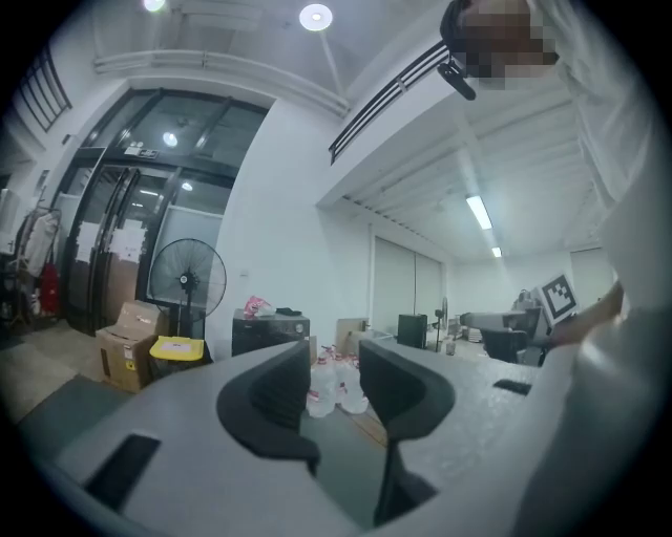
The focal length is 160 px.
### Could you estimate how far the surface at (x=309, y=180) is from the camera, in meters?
2.30m

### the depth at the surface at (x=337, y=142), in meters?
2.38m

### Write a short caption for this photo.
Gripper's view of a white-walled workspace

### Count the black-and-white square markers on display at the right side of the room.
There is one black-and-white square marker.

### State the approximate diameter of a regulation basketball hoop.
About 45 cm (18 inches)

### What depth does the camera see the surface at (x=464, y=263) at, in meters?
4.99m

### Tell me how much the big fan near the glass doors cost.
The photo doesn't show what the fan cost, so I can't tell.

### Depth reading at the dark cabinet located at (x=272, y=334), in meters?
1.07m

